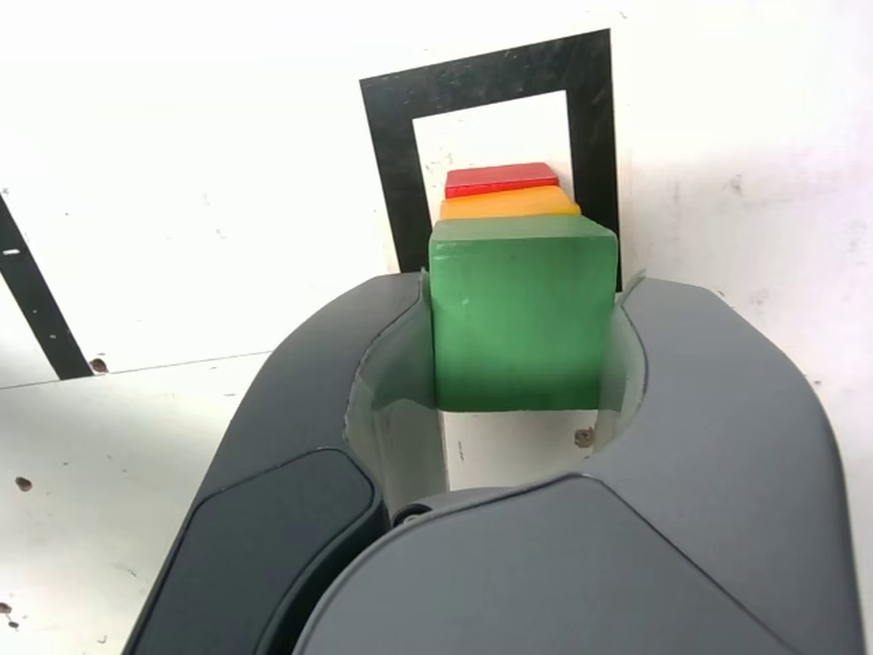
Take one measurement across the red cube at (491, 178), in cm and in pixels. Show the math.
True size ≈ 4.2 cm
Edge pixels: (445, 185), (553, 171)
Size in pixels = √((553 - 445)² + (185 - 171)²) = 109 px
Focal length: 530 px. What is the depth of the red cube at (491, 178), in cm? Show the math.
Distance = focal length × true size / size in pixels = 530 × 4.2 / 109 = 20.4 cm
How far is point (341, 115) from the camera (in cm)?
21.6
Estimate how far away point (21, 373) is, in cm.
27.6
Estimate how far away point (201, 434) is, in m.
0.286
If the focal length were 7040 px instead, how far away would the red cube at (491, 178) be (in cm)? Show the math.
Distance = focal length × true size / size in pixels = 7040 × 4.2 / 109 = 271.3 cm
